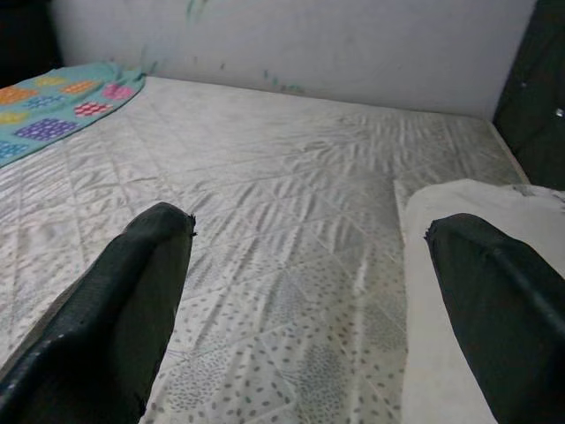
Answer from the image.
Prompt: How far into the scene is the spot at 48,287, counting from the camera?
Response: Estimated at 52.5 cm.

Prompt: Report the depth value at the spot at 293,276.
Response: Looks like 56.9 cm.

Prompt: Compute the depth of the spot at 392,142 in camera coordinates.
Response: Roughly 100.6 cm from the viewpoint.

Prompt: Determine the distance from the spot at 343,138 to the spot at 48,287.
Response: The distance is about 78.4 cm.

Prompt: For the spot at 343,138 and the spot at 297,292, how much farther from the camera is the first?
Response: Approximately 48.1 cm.

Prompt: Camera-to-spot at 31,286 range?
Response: That's 52.6 cm.

